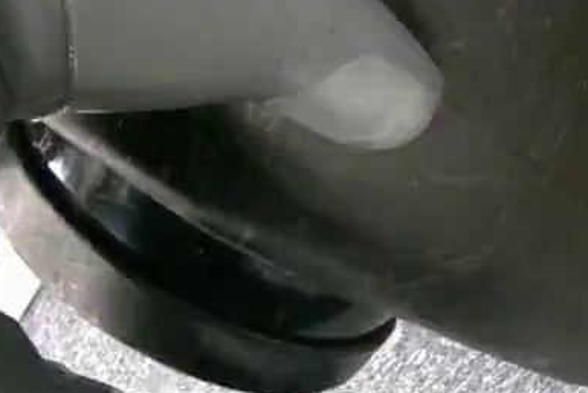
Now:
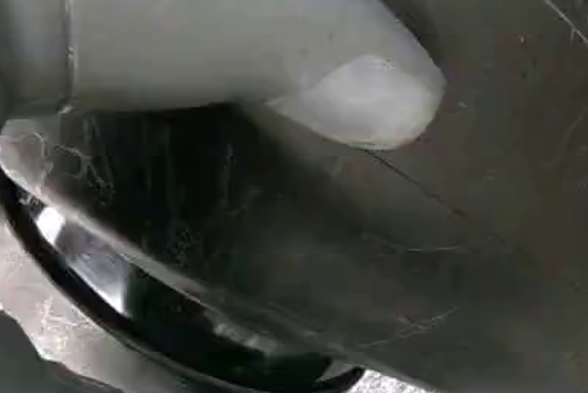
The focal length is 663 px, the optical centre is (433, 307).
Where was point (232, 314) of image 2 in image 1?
[259, 252]
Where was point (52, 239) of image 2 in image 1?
[67, 178]
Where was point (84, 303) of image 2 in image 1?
[102, 246]
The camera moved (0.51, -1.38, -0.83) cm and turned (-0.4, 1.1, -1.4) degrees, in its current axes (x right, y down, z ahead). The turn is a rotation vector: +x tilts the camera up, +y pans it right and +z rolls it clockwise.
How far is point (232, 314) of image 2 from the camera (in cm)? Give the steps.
In image 1: (259, 252)
Lens distortion: small
With the camera's turn undone = (259, 252) rotated by (0.4, -1.1, 1.4) degrees = (247, 243)
Parallax in y = 243 - 314 = -71 px
Pixels from centre = 243 - 307 = -64 px
Depth = (focal length * move down - pixels from centre * move ahead) / parallax = (663 * (-1.38) - (-64) * (-0.83)) / (-71) = (-914.94 - 53.12) / (-71) = -968.06 / (-71) = 13.6 cm
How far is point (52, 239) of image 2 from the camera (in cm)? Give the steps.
In image 1: (67, 178)
Lens distortion: small
With the camera's turn undone = (67, 178) rotated by (0.4, -1.1, 1.4) degrees = (53, 163)
Parallax in y = 163 - 239 = -76 px
Pixels from centre = 163 - 307 = -144 px
Depth = (focal length * move down - pixels from centre * move ahead) / parallax = (663 * (-1.38) - (-144) * (-0.83)) / (-76) = (-914.94 - 119.52) / (-76) = -1034.46 / (-76) = 13.6 cm
